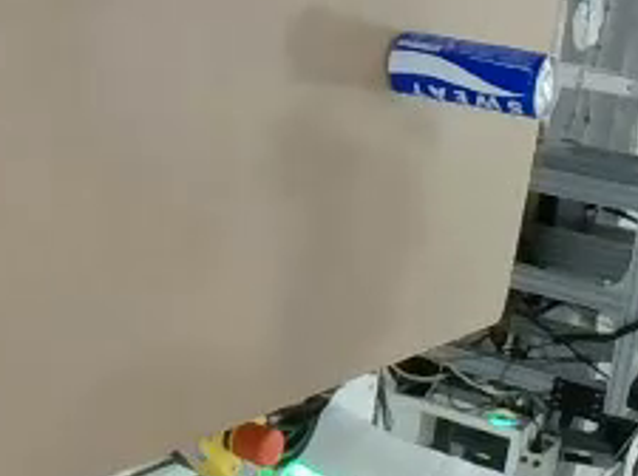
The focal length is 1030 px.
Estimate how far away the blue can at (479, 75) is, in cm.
82.0
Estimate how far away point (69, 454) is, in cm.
61.2
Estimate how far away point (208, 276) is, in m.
0.69
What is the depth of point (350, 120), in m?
0.79
